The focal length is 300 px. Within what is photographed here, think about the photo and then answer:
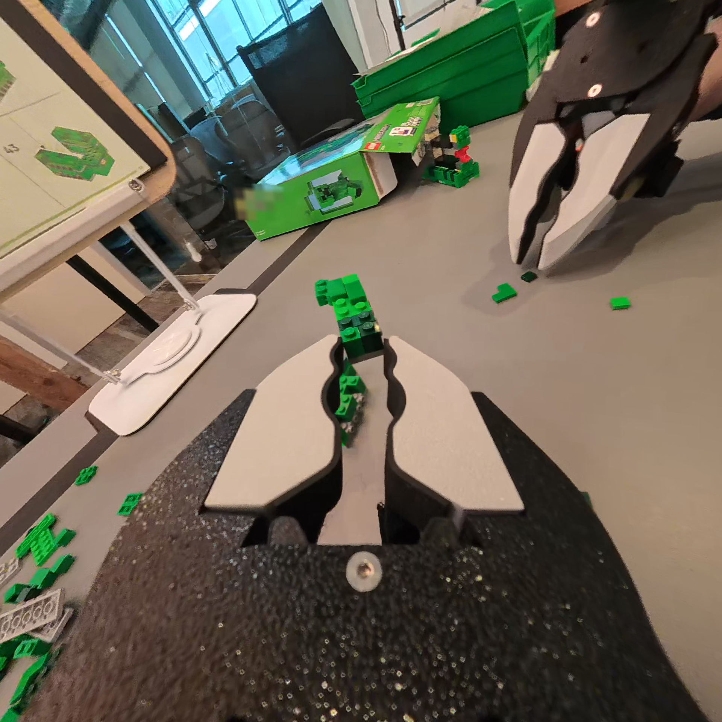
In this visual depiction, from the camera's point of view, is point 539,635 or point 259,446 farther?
point 259,446

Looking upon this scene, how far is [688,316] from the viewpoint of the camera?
169mm

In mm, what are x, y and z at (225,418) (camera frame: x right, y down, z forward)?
(-38, 16, 84)

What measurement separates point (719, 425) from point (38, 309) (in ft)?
13.085

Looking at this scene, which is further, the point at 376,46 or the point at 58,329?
the point at 376,46

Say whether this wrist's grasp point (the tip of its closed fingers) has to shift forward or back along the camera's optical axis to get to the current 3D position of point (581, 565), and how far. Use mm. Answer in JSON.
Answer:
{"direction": "back", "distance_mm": 90}

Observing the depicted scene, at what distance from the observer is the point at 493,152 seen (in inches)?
16.79

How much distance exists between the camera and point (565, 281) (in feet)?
0.724

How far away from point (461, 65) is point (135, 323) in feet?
10.783

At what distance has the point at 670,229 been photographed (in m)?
0.213

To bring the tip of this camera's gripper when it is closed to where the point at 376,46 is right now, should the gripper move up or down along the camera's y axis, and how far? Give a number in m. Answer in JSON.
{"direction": "up", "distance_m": 3.458}

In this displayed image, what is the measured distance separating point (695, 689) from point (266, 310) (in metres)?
0.401

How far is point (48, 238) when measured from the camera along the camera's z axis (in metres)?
0.276

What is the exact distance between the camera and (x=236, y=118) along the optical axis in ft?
10.141

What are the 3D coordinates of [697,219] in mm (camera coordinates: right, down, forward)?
(233, -98, 209)

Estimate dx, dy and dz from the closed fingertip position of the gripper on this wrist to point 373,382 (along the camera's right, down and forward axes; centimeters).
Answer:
(1.0, 2.5, 8.8)

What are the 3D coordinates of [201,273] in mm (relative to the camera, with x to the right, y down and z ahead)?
(-1563, -858, 2973)

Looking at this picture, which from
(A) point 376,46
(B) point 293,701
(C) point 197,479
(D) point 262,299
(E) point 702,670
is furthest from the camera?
(A) point 376,46

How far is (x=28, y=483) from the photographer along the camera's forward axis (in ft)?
1.103

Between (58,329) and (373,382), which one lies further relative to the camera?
(58,329)

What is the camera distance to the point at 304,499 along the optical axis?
0.068 m

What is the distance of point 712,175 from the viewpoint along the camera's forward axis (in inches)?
9.07

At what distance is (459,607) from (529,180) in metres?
0.266

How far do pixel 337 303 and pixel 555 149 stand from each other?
0.647 ft

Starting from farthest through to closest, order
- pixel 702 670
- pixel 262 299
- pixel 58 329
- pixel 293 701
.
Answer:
pixel 58 329, pixel 262 299, pixel 702 670, pixel 293 701

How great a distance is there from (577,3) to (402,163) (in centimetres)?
40.1

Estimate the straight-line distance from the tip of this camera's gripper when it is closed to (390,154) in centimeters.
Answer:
46.9
